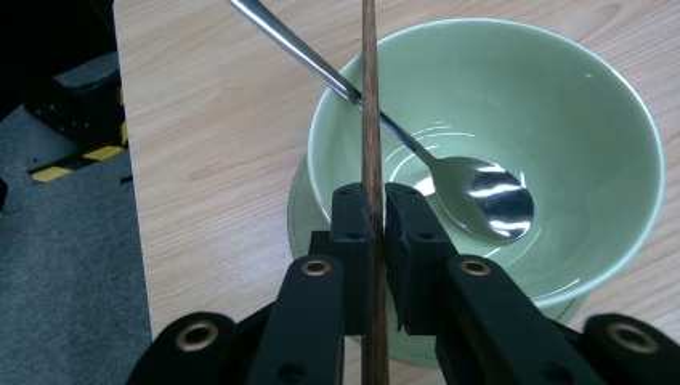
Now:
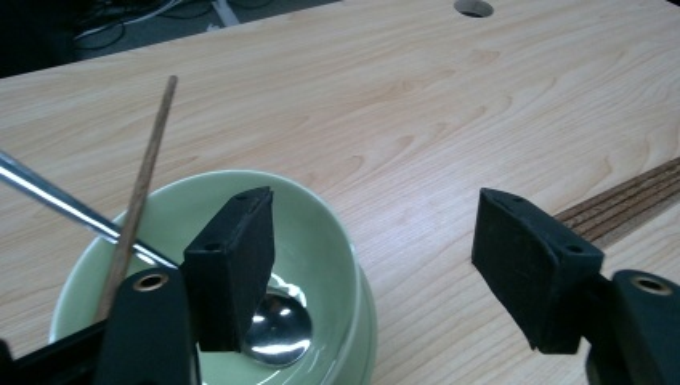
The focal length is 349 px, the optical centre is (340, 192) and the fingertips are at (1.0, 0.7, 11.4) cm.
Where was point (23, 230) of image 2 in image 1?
[208, 112]
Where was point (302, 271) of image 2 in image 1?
[515, 152]
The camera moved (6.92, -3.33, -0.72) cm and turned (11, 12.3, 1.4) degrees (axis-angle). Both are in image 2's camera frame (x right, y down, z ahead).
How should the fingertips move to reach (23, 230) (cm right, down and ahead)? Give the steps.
Same point in image 1: (208, 112)
Lens distortion: small
Without the rotation = (208, 112) rotated by (-11, -12.3, -1.4) degrees = (117, 180)
Disparity in x = 117 - 23 = 94 px
Pixels from centre = 117 - 340 = -223 px
Depth = (focal length · move right - pixels from centre · move ahead) / disparity = (349 · 6.92 - (-223) · (-0.72)) / 94 = (2415.08 - 160.56) / 94 = 2254.52 / 94 = 24.0 cm
Right of the camera ≈ -22.0 cm
Down from the camera ≈ 2.6 cm
Offset = (right, down, depth) - fingertips = (-22.0, 2.6, 24.0) - (1.0, 0.7, 11.4) = (-23.0, 1.9, 12.6) cm
Between the fingers? no
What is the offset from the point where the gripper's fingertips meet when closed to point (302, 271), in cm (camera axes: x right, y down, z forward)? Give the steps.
Same point in image 1: (515, 152)
Lens distortion: small
Without the rotation = (515, 152) rotated by (-11, -12.3, -1.4) degrees = (428, 217)
Disparity in x = 428 - 302 = 126 px
Pixels from centre = 428 - 340 = 88 px
Depth = (focal length · move right - pixels from centre · move ahead) / disparity = (349 · 6.92 - 88 · (-0.72)) / 126 = (2415.08 - (-63.36)) / 126 = 2478.44 / 126 = 19.7 cm
Right of the camera = (x - centre x) · depth / focal length = (302 - 340) · 19.7 / 349 = -2.1 cm
Down from the camera = (y - centre y) · depth / focal length = (271 - 192) · 19.7 / 349 = 4.5 cm
Offset = (right, down, depth) - fingertips = (-2.1, 4.5, 19.7) - (1.0, 0.7, 11.4) = (-3.1, 3.8, 8.3) cm
Between the fingers? no
